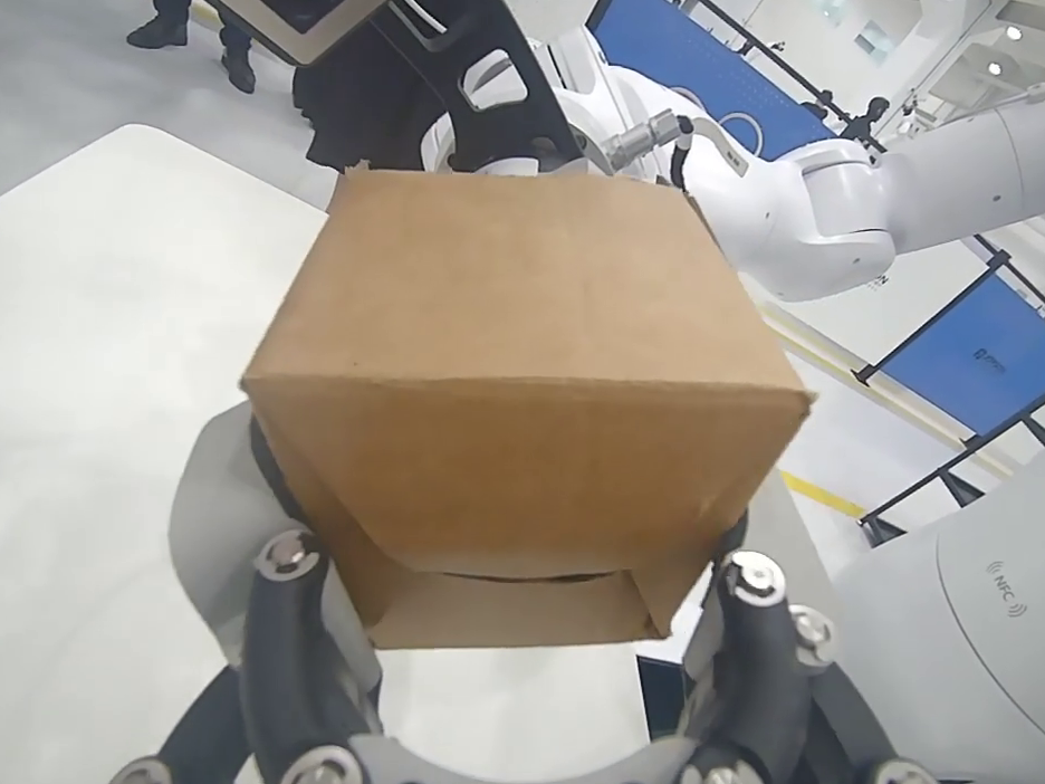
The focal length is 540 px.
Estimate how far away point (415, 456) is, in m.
0.077
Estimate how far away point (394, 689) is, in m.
0.329
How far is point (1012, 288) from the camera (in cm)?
306.4
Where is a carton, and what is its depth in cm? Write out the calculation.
Pixel: (515, 315)
Edge pixels: (252, 410), (809, 410)
Size in the image = 809 - 252 = 557 px
Real size: about 7.7 cm
Depth = focal length * real size / size in the image = 540 * 7.7 / 557 = 7.5 cm
